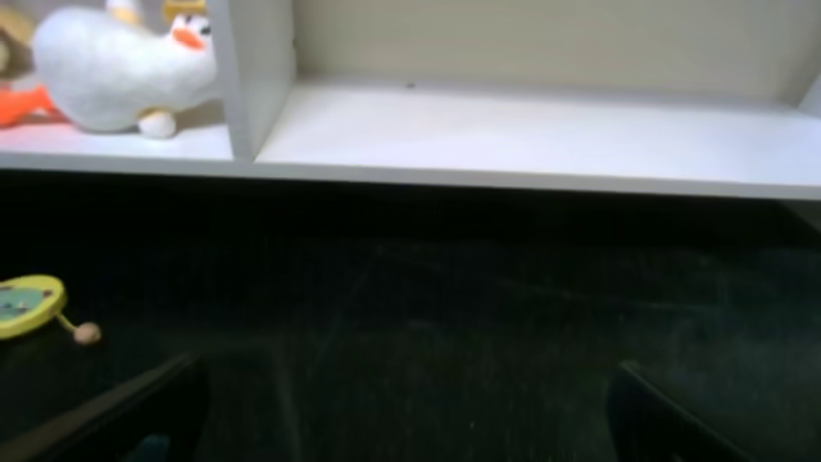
What is the forward (approach-axis) distance from the jaw tips to the round pale-yellow cat-face drum toy at (32, 294) in cm? No need to be exact. Return JSON.
=> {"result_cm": 14}
Lateral shift needed to align the end effector with the round pale-yellow cat-face drum toy at (32, 294) in cm? No need to be exact. Return JSON. Count right as positive.
=> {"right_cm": -25}
